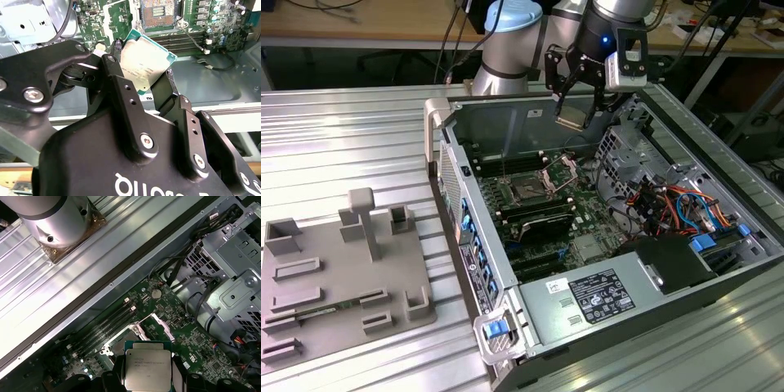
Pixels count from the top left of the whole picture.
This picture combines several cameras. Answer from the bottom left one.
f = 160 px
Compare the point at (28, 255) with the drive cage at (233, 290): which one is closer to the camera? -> the drive cage at (233, 290)
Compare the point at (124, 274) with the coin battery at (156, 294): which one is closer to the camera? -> the point at (124, 274)
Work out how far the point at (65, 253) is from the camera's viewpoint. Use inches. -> about 14.6in
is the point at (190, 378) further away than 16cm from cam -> no
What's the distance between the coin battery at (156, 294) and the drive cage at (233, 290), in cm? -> about 13.2cm
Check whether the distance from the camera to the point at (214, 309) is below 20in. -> yes
